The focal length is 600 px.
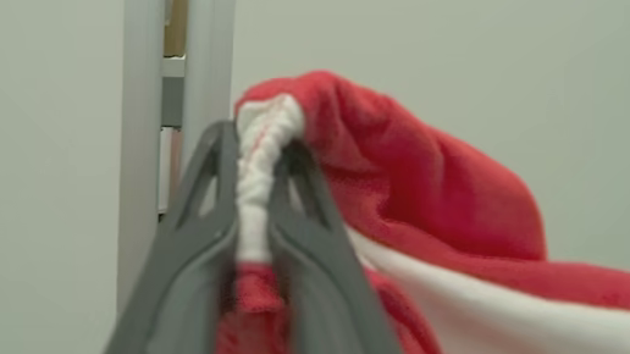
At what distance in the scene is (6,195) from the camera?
0.420 m

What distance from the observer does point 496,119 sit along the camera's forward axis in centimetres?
61.1

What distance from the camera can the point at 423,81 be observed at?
565 mm

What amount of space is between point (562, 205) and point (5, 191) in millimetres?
541

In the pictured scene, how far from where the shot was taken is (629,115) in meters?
0.701

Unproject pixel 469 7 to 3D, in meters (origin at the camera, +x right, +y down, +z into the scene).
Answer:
(0.147, -0.163, 0.580)

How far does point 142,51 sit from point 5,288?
0.209 metres

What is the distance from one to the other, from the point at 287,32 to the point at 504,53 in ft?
0.769

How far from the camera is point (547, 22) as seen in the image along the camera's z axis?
629 mm

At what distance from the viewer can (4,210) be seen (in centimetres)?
42.1

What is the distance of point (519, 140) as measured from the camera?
2.054 feet

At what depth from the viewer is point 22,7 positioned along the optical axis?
40.3 cm

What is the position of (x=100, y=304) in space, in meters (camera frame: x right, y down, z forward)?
(-0.170, 0.101, 0.467)

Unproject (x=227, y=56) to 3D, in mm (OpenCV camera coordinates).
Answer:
(-71, -99, 477)

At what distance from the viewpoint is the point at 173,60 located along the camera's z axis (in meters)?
0.468
